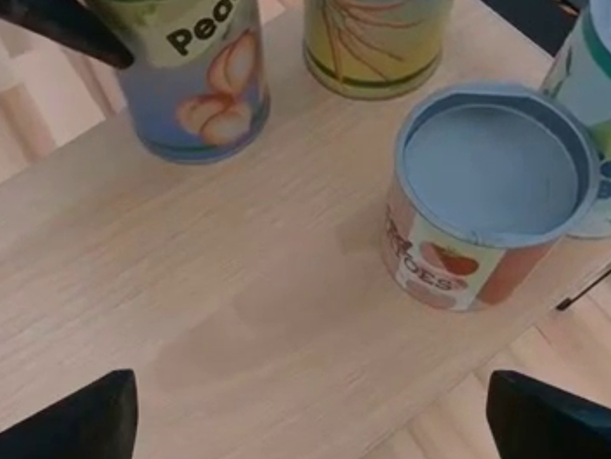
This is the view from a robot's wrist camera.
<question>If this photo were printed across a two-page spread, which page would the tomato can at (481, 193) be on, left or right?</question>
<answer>Right.</answer>
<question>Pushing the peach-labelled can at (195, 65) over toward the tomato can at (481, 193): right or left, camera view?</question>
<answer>Right.</answer>
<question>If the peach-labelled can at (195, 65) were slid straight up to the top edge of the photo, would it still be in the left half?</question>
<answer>Yes.</answer>
